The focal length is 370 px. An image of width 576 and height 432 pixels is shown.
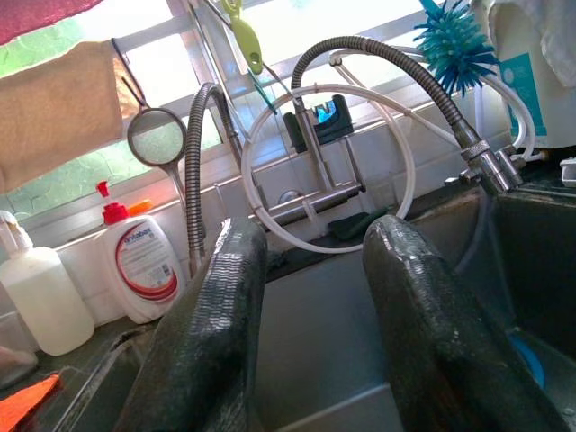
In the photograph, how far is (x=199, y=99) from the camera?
365 millimetres

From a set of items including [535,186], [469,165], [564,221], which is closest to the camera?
[469,165]

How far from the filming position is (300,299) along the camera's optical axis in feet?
1.53

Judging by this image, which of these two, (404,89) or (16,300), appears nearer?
(16,300)

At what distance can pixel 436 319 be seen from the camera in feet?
0.20

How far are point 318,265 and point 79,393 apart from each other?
11.55 inches

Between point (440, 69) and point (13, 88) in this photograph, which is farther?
point (13, 88)

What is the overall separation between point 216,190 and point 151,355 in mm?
448

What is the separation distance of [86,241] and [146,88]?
0.23m

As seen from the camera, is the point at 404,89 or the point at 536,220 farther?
the point at 404,89

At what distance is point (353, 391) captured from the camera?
49.6cm

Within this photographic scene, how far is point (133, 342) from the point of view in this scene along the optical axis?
44.4 centimetres

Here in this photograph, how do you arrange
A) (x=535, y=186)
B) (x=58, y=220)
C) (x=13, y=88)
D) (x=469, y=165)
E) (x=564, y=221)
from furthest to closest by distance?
1. (x=58, y=220)
2. (x=13, y=88)
3. (x=535, y=186)
4. (x=564, y=221)
5. (x=469, y=165)

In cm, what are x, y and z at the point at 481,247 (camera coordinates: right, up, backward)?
(26.4, -4.6, -49.3)

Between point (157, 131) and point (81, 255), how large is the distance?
205 mm

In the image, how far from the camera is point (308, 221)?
0.49 meters

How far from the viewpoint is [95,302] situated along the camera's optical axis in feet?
1.66

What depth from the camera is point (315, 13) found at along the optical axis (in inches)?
21.81

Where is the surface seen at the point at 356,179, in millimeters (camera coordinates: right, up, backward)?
(89, 49, -494)

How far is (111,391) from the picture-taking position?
1.223 feet

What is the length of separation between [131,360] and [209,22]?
457mm

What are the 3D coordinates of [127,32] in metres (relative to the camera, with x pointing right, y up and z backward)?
(-0.246, 0.270, -0.522)

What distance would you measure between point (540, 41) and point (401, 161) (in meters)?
0.21
